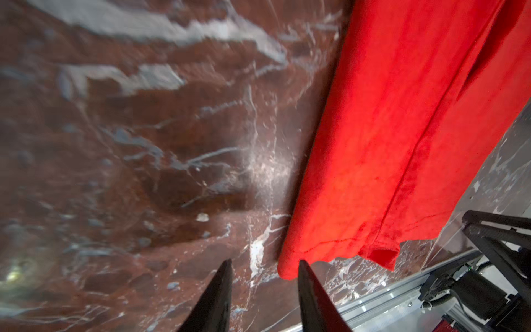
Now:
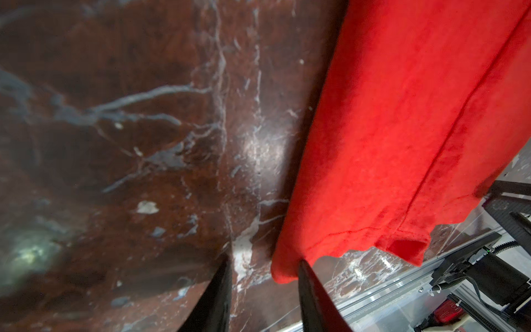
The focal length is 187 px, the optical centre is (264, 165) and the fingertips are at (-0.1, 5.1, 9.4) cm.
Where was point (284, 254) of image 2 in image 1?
[287, 255]
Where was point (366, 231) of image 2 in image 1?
[350, 242]
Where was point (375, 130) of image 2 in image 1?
[349, 168]
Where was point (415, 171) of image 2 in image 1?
[384, 195]
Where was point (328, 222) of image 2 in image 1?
[319, 233]
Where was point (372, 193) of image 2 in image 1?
[352, 211]
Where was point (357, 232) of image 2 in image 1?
[343, 242]
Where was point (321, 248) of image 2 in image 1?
[315, 252]
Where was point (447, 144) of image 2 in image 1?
[406, 175]
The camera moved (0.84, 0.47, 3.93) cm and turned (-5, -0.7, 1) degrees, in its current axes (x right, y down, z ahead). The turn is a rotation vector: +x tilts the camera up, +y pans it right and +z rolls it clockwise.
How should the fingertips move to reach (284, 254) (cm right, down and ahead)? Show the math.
Match in image 1: (287, 255)
Lens distortion: small
With the camera's turn undone = (287, 255) rotated by (5, 0.7, -1) degrees = (290, 235)
Shift in y = 235 - 254 = -19 px
Pixels from centre = 235 - 165 = 70 px
Depth = (focal length * move down - pixels from centre * move ahead) / shift = (187 * 0.47 - 70 * 3.93) / (-19) = (87.89 - 275.1) / (-19) = -187.21 / (-19) = 9.9 cm
Right of the camera ≈ 1.0 cm
Down from the camera ≈ 4.4 cm
Offset = (right, down, depth) - fingertips = (1.0, 4.4, 9.9) - (-0.1, 5.1, 9.4) = (1.1, -0.7, 0.5) cm
Between the fingers? maybe
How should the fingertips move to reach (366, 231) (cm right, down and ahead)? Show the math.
Match in image 1: (350, 242)
Lens distortion: small
With the camera's turn undone = (350, 242) rotated by (5, 0.7, -1) degrees = (351, 222)
Shift in x = 351 - 366 = -15 px
Pixels from centre = 351 - 264 = 87 px
Depth = (focal length * move right - pixels from centre * move ahead) / shift = (187 * 0.84 - 87 * 3.93) / (-15) = (157.08 - 341.91) / (-15) = -184.83 / (-15) = 12.3 cm
Right of the camera ≈ 6.8 cm
Down from the camera ≈ 4.1 cm
Offset = (right, down, depth) - fingertips = (6.8, 4.1, 12.3) - (-0.1, 5.1, 9.4) = (6.9, -1.0, 2.9) cm
Between the fingers? no
